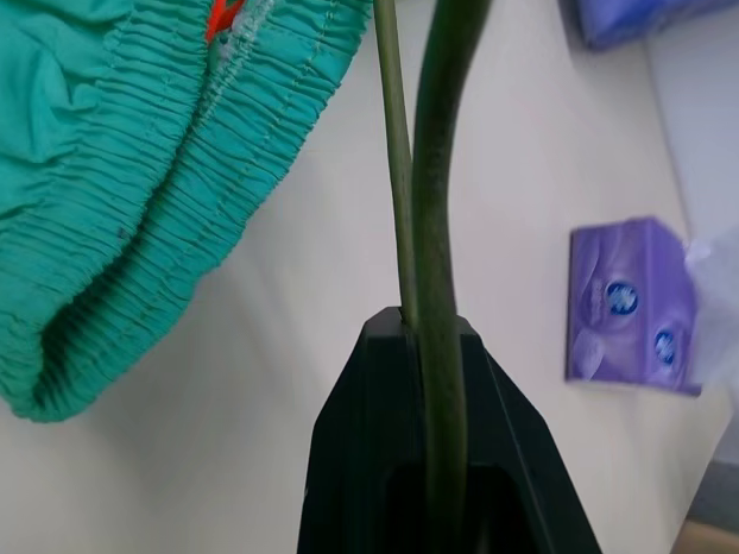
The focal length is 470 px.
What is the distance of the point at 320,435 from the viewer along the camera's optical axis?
0.064 metres

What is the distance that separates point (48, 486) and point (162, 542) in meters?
0.042

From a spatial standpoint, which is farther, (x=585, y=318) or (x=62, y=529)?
(x=585, y=318)

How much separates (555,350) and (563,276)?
0.058 metres

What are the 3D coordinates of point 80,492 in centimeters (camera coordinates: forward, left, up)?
(14.2, 9.0, -6.7)

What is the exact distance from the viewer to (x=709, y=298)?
319 mm

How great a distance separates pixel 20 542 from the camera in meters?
0.133

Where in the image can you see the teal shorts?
(141, 170)

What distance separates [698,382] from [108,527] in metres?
0.341

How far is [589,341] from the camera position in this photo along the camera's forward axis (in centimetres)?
33.3

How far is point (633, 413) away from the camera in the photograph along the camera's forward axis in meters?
0.411

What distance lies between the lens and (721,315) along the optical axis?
30.9 centimetres

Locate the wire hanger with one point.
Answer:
[399, 170]

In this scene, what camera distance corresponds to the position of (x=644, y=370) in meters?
0.303

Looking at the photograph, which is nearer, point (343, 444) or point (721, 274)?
point (343, 444)

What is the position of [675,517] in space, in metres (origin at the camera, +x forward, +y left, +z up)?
(0.455, -0.298, -0.235)

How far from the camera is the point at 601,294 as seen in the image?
1.097 ft

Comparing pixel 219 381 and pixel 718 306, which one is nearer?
pixel 219 381

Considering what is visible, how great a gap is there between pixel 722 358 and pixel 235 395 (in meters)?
0.303
